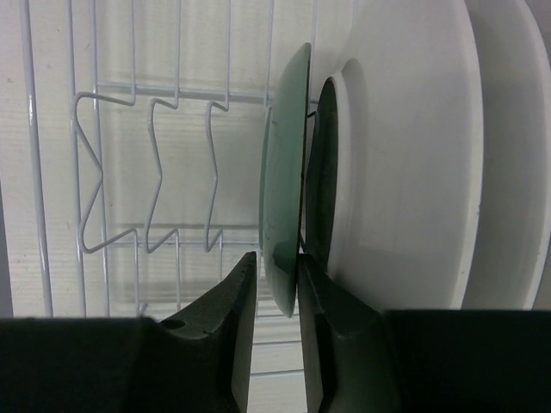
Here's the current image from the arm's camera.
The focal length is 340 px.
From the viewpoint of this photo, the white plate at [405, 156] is 10.0 centimeters away.
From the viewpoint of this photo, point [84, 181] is 24.2 centimeters away.
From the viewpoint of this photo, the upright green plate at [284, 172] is 13.2 centimeters away.
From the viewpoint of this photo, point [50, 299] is 25.2 centimeters away.
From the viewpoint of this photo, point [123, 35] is 22.9 centimeters away.
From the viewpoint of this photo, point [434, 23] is 9.6 centimeters away.
